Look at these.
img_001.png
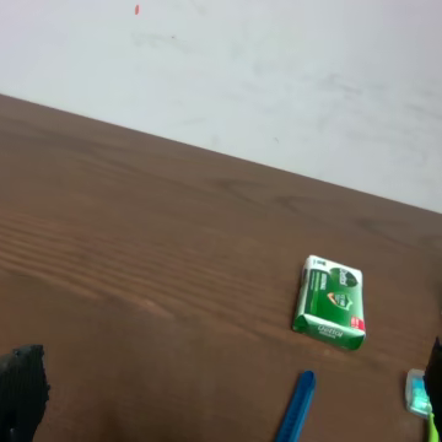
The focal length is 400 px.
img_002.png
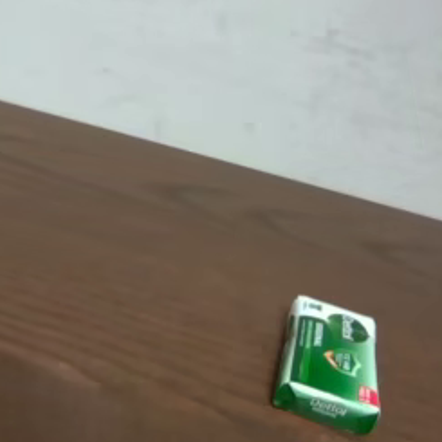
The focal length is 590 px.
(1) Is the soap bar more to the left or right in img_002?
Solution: Right
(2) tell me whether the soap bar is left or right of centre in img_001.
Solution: Right
